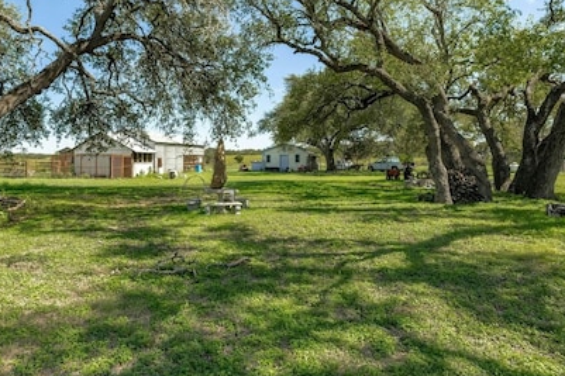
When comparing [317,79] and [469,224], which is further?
[317,79]

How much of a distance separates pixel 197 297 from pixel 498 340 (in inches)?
115

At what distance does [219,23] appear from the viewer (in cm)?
718

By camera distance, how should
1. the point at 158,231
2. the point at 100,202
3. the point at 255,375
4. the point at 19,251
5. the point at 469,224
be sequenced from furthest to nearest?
1. the point at 100,202
2. the point at 469,224
3. the point at 158,231
4. the point at 19,251
5. the point at 255,375

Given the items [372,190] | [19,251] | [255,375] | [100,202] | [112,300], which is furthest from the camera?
[372,190]

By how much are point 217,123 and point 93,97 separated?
4.29 meters

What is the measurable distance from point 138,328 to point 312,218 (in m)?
6.67

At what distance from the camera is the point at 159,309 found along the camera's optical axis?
4190 mm

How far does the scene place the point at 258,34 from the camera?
11.5m

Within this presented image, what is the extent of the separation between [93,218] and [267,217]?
431 cm

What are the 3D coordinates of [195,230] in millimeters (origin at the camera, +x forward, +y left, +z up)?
(8303, 1867, -875)

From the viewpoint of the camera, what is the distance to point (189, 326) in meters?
3.82

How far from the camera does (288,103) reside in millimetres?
22786

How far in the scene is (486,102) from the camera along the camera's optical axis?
16.5 metres

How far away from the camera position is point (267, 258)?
6342 mm

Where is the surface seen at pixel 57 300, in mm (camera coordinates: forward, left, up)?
(4271, 2522, -1257)

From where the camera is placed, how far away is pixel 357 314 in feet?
14.1

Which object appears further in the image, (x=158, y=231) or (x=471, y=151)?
(x=471, y=151)

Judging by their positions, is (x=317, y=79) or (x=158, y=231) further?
(x=317, y=79)

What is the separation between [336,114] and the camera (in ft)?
65.8

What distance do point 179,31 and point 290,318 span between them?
825 cm

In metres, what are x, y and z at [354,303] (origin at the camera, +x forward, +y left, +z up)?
(4.61, -0.74, -1.24)

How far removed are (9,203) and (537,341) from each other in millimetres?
12278
